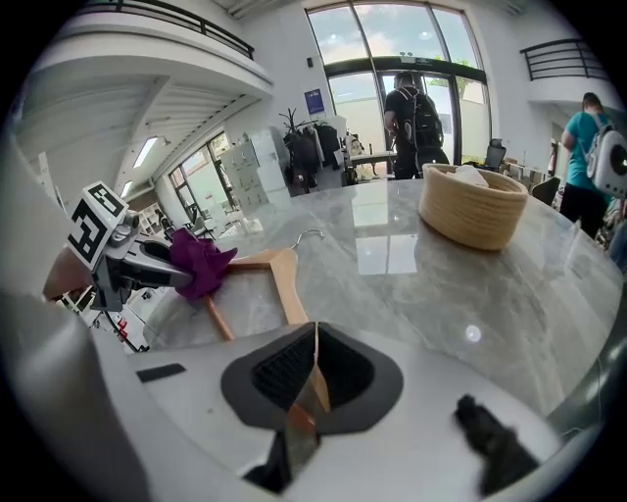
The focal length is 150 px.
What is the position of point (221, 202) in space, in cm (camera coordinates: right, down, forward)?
(-293.5, -149.8, 401.2)

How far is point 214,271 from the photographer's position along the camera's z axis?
0.200 meters

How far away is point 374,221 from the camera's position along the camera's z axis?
28.6 cm

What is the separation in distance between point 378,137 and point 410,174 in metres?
2.085

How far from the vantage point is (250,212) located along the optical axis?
327.9 centimetres

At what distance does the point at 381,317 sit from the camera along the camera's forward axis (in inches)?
5.13

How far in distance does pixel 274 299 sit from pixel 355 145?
2909mm

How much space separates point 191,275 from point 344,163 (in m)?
2.877

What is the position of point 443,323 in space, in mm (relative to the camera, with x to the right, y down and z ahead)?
(118, 67, 105)

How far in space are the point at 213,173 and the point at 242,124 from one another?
1.830 meters

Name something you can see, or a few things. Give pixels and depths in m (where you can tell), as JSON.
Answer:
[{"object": "cloth", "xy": [201, 264], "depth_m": 0.184}, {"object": "hanger", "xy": [281, 272]}, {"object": "woven bowl", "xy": [472, 207]}]

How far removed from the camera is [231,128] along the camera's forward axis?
250.9 centimetres

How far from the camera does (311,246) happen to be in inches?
10.26

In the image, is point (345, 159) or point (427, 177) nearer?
point (427, 177)

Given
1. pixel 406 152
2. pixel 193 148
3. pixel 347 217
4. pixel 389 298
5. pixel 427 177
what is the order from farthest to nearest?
pixel 193 148, pixel 406 152, pixel 347 217, pixel 427 177, pixel 389 298

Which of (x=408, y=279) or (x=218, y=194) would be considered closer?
(x=408, y=279)

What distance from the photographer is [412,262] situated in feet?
0.574

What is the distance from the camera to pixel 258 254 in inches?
10.26
